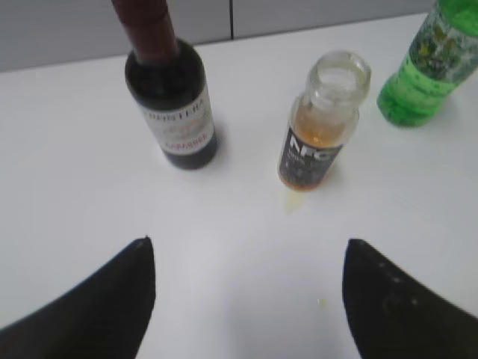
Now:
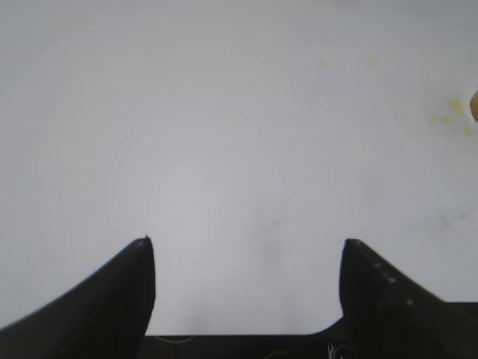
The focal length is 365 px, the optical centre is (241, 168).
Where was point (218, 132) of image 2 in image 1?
out of view
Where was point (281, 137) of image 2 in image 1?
out of view
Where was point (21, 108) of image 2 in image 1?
out of view
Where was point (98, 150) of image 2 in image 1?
out of view
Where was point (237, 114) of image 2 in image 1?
out of view
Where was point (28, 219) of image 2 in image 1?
out of view
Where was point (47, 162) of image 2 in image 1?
out of view
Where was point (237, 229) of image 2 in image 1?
out of view
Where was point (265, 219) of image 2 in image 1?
out of view
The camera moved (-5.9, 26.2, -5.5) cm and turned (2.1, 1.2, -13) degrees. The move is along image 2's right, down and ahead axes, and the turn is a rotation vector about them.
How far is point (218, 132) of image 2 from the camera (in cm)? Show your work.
Match in image 1: out of view, so can't triangulate
Depth by eye ~ 36.5 cm
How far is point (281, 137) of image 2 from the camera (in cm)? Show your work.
Match in image 1: out of view, so can't triangulate
Depth by eye ~ 36.6 cm
